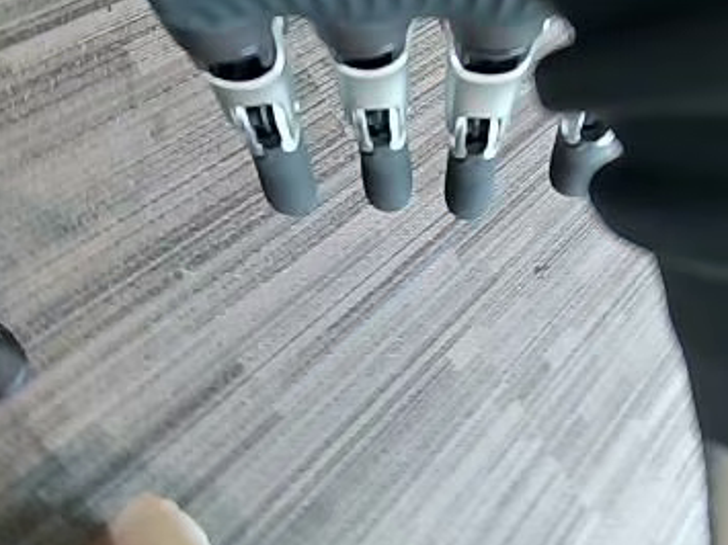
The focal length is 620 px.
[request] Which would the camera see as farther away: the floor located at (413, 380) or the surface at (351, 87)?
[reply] the floor located at (413, 380)
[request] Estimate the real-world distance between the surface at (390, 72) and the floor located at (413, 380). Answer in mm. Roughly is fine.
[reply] approx. 586 millimetres
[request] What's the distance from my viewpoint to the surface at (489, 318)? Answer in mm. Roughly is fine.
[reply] approx. 762 millimetres
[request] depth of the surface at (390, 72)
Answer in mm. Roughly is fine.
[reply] approx. 139 millimetres
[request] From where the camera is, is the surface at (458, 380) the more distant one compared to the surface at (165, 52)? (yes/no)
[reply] yes
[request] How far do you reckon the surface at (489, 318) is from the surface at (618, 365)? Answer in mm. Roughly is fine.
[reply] approx. 244 millimetres
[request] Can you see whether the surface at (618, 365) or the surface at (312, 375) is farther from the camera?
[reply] the surface at (618, 365)
